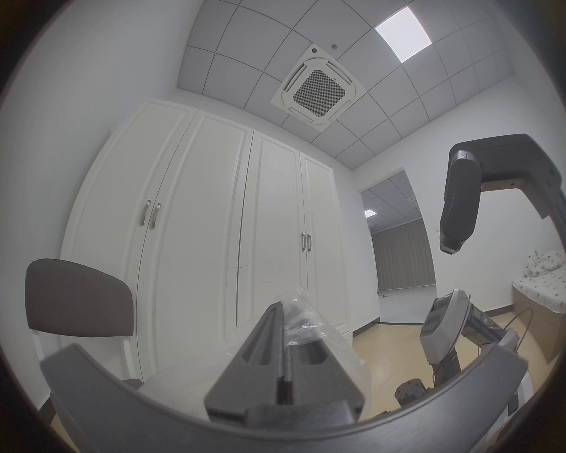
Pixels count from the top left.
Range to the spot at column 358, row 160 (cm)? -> roughly 267.7 cm
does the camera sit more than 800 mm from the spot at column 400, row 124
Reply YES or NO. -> YES
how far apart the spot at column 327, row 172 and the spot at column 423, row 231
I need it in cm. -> roughly 641.2 cm
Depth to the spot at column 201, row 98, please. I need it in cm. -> roughly 141.8 cm
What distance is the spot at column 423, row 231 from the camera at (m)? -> roughly 4.797 m
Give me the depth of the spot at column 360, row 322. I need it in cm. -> roughly 176.5 cm
